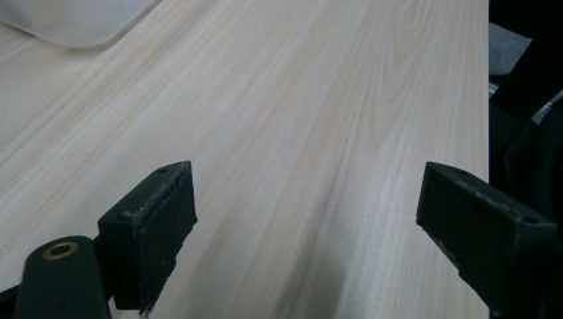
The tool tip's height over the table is 0.028 m.
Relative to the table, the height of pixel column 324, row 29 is 0.000 m.
